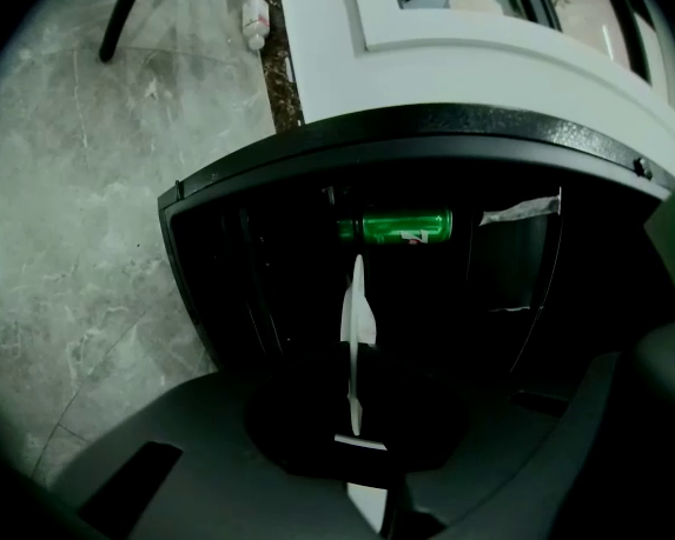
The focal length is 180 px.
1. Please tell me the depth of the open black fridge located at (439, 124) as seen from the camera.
~66 mm
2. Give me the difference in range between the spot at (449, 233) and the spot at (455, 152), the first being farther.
~119 mm
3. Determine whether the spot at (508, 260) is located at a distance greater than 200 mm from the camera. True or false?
true
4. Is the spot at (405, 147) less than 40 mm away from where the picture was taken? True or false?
false
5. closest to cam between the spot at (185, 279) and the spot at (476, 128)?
the spot at (476, 128)
